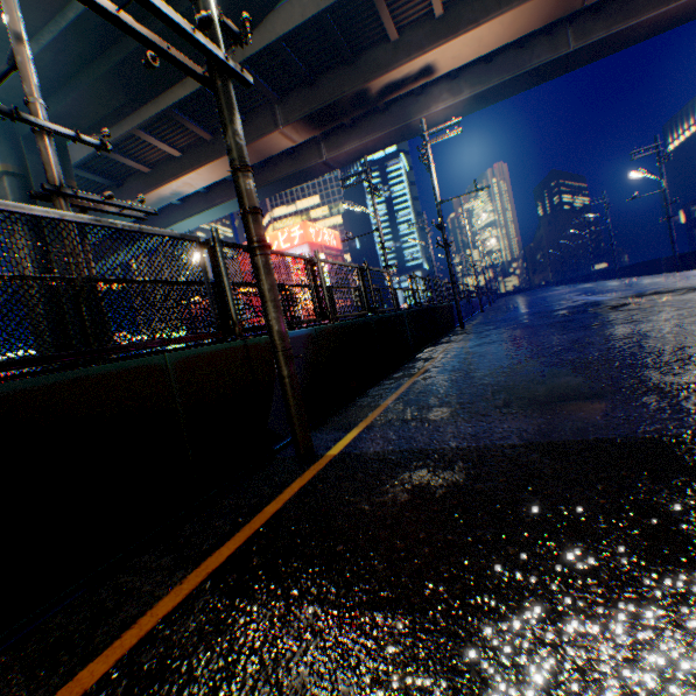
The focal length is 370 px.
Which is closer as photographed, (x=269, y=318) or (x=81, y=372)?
(x=81, y=372)

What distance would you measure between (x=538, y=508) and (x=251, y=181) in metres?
3.69

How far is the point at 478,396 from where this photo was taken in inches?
192

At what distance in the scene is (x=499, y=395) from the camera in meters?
4.73

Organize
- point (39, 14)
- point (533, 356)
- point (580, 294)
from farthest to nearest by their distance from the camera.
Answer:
point (580, 294), point (39, 14), point (533, 356)

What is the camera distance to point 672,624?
4.33 ft

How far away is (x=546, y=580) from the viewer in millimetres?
1628

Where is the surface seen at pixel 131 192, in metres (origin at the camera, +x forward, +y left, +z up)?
(24.99, 14.70, 10.46)

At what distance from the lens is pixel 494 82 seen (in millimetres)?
21027

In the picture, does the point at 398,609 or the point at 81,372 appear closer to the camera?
the point at 398,609

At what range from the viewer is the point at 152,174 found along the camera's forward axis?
79.0 feet

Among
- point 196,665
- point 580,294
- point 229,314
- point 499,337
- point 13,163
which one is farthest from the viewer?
point 580,294

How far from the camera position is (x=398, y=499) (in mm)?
2605

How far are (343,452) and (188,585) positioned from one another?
6.36 feet

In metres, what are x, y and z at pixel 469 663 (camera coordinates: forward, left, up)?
(1.32, -0.43, -1.12)

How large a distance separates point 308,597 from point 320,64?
2250 centimetres

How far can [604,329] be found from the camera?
27.4ft

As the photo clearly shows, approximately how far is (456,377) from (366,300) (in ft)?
10.8

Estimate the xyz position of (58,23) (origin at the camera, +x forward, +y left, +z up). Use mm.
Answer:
(12805, 10045, 11231)

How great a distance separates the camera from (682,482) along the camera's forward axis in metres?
2.14

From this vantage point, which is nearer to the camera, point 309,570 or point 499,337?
point 309,570

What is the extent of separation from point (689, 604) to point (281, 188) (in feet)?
100

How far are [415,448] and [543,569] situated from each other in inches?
72.8
